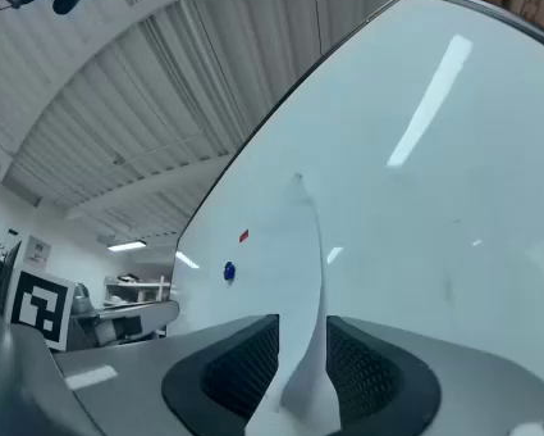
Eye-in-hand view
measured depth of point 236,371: 7.0cm.
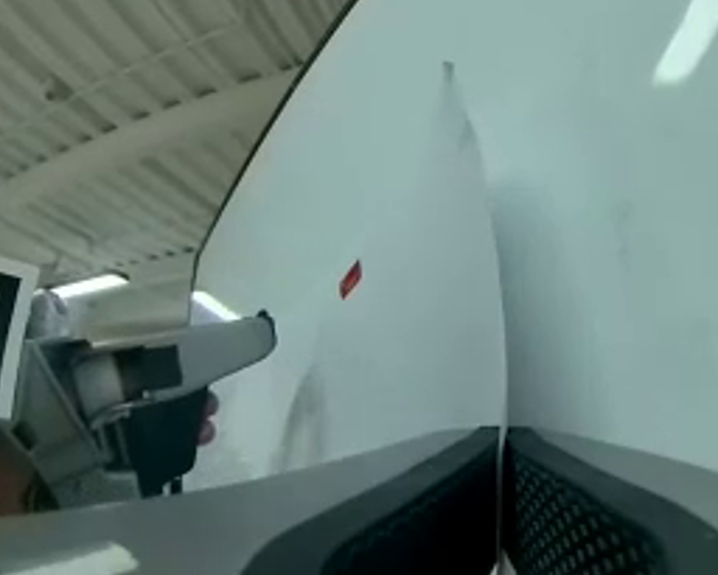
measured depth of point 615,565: 6.0cm.
